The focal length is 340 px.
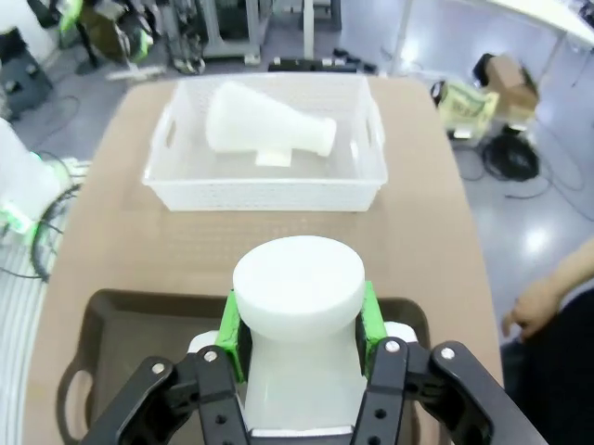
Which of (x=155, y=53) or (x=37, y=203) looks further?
(x=155, y=53)

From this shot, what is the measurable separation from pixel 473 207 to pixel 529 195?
1.372 feet

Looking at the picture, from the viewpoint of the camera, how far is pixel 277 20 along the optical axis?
233.4cm

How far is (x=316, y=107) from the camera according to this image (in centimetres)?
49.9

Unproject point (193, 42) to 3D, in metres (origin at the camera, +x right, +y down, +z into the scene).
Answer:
(-0.710, -1.290, 1.976)

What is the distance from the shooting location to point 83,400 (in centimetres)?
30.0

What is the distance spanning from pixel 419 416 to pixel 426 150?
375 millimetres

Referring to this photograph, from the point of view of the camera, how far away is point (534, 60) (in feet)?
7.635

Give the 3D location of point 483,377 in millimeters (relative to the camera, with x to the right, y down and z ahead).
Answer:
(55, 44, 83)

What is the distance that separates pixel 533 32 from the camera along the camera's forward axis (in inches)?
107.22

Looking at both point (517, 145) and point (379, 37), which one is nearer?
point (517, 145)

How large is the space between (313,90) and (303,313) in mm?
432

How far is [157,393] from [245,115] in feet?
1.247

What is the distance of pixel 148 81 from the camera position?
204.1 cm

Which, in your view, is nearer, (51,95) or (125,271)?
(125,271)

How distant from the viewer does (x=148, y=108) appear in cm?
54.9

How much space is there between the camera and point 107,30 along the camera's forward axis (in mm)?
1843
